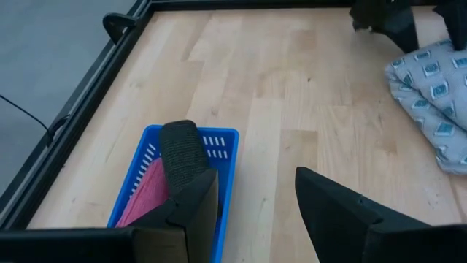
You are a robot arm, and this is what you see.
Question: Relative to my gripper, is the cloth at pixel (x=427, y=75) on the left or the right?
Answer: Right.

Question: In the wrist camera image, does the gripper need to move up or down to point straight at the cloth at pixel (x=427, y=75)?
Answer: Up.

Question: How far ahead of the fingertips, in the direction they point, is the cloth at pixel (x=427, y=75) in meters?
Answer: 0.183 meters.

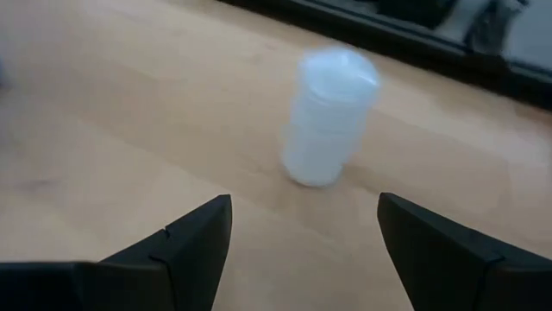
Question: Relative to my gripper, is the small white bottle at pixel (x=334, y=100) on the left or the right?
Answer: Right.

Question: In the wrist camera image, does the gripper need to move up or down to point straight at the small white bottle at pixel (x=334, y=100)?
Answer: Up.

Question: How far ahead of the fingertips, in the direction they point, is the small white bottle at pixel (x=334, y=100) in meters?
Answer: 0.011 meters.

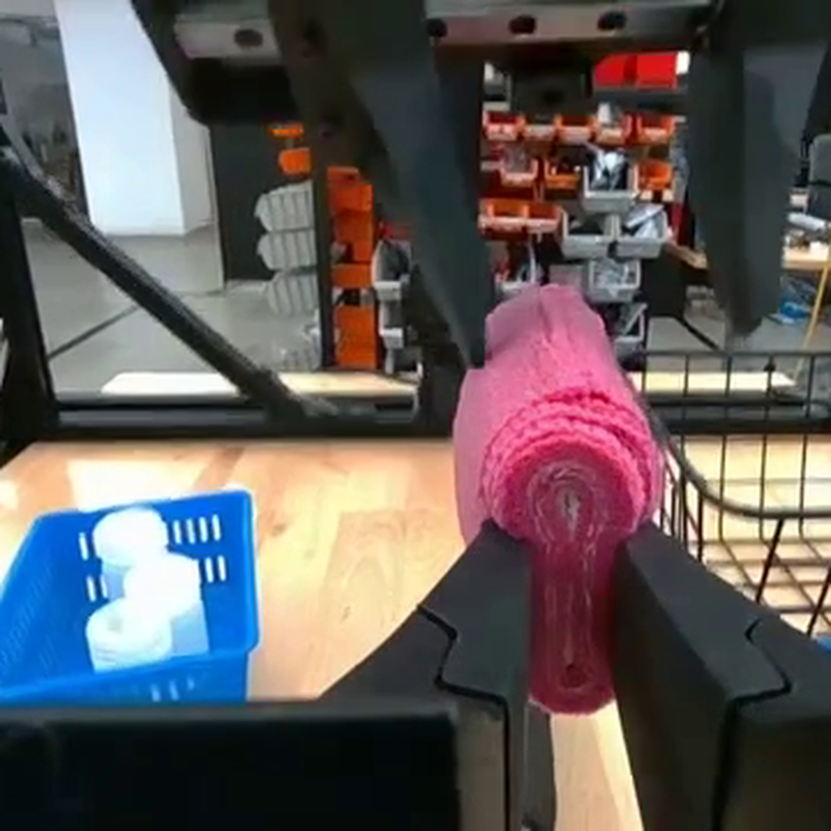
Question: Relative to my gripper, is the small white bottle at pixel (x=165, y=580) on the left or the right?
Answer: Left.

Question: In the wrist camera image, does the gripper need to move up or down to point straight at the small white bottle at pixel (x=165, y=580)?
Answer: Down.

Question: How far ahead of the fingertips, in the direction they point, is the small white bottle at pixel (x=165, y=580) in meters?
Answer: 0.197 meters.

